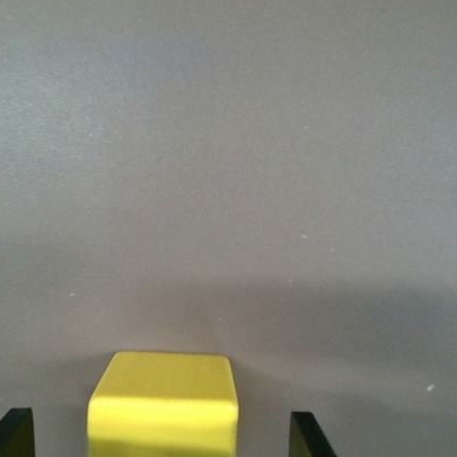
- From the camera's perspective on the wrist, up or down to point at the block?
- up
- Give me the depth of the block. Give it in cm. Roughly is fine.
- approx. 14cm
